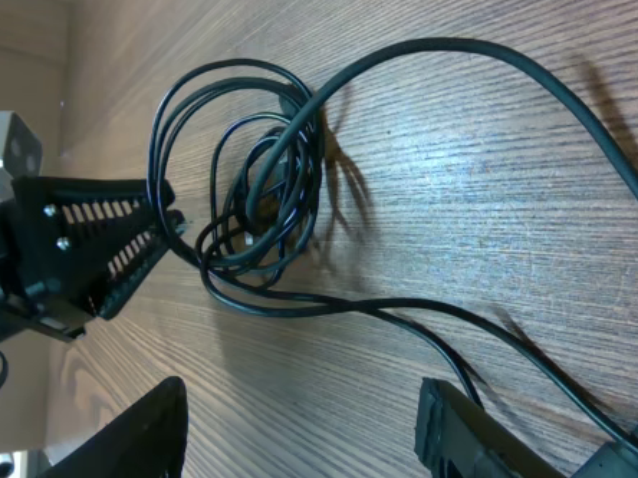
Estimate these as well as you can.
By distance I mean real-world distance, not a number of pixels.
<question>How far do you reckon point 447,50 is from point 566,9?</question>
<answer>About 4.1 cm apart.</answer>
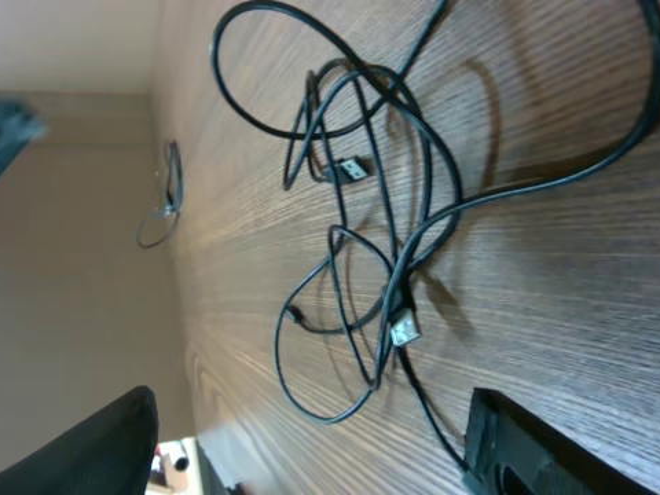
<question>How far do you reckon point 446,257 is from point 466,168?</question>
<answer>About 3.9 cm apart.</answer>
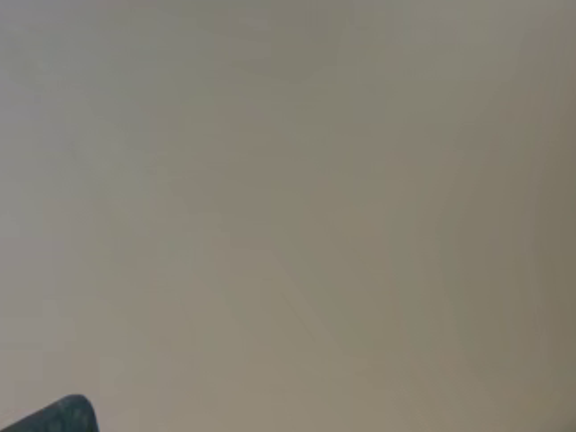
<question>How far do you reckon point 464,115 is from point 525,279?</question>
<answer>About 16.5 cm apart.</answer>
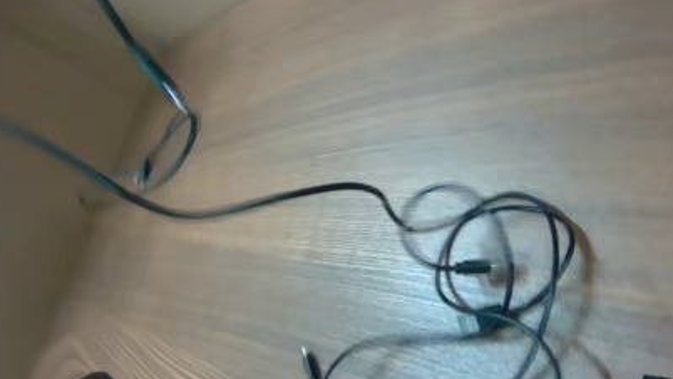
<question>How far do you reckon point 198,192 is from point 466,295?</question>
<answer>About 45.2 cm apart.</answer>
